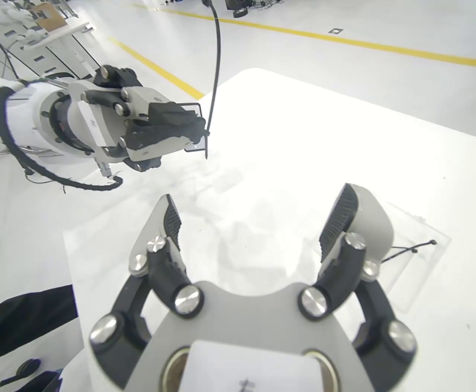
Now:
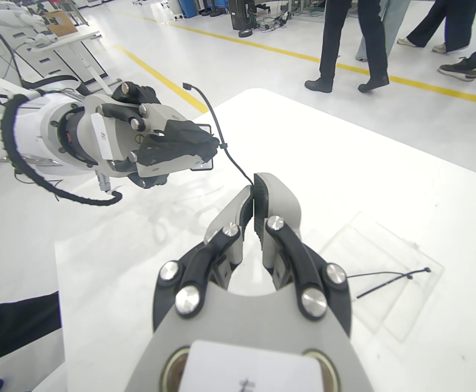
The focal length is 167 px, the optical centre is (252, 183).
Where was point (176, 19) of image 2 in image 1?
[167, 3]
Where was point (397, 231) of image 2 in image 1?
[402, 205]
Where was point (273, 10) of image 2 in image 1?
out of view
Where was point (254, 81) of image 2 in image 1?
[252, 65]
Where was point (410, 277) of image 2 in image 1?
[415, 250]
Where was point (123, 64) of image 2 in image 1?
[117, 56]
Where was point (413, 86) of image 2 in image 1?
[422, 58]
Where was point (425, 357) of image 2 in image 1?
[429, 327]
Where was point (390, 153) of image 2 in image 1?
[395, 126]
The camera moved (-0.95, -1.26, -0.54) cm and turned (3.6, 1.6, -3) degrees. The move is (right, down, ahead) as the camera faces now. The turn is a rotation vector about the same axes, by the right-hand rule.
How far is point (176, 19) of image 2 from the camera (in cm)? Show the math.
Match in image 1: (167, 3)
Lens distortion: small
Corrected for the turn = (167, 3) rotated by (-3.6, -1.6, 3) degrees = (176, 18)
Parallax in y = 18 − 19 = -1 px, too small to triangulate
Estimated depth ≈ 419.6 cm
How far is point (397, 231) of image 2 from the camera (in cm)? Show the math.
Match in image 1: (402, 205)
Lens distortion: small
Corrected for the turn = (402, 205) rotated by (-3.6, -1.6, 3) degrees = (394, 223)
Parallax in y = 223 − 231 = -8 px, too small to triangulate
Estimated depth ≈ 23.9 cm
